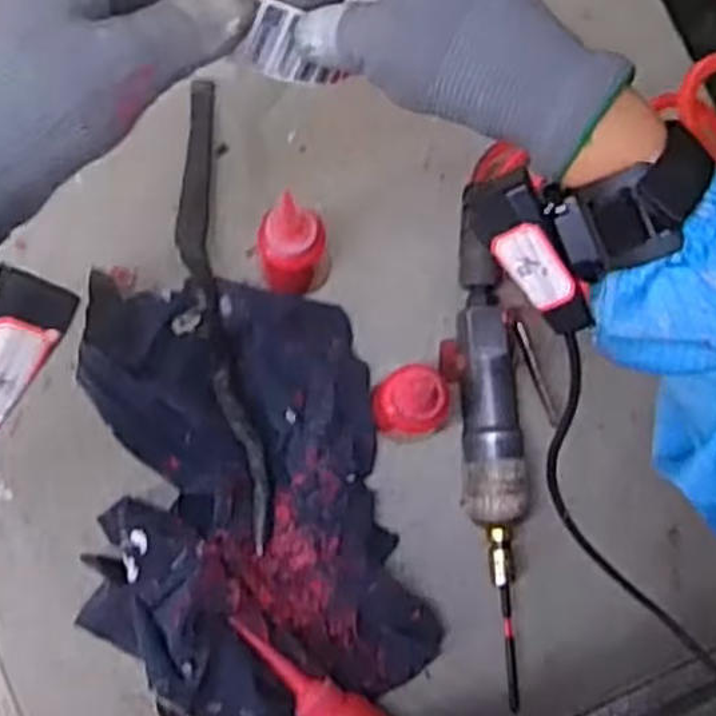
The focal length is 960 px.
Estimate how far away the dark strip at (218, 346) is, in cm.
64.7
